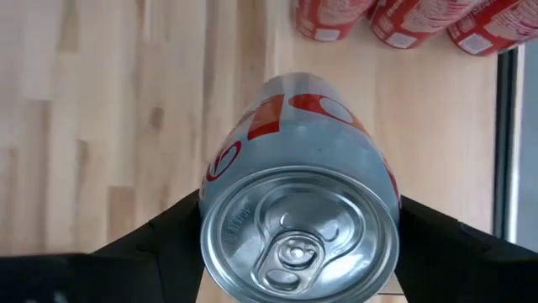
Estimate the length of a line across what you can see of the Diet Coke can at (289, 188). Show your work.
True size ≈ 5.9 cm
Endpoints: (201, 188), (396, 188)
Size in pixels = 396 - 201 = 195 px
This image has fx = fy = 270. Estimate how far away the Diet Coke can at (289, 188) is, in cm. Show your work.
Distance from the camera = focal length * true size / size in pixels = 270 * 5.9 / 195 = 8.2 cm
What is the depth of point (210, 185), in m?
0.080
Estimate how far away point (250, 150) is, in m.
0.078
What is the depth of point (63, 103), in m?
0.389
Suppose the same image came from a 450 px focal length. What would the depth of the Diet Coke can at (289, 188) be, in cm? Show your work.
Distance from the camera = focal length * true size / size in pixels = 450 * 5.9 / 195 = 13.6 cm
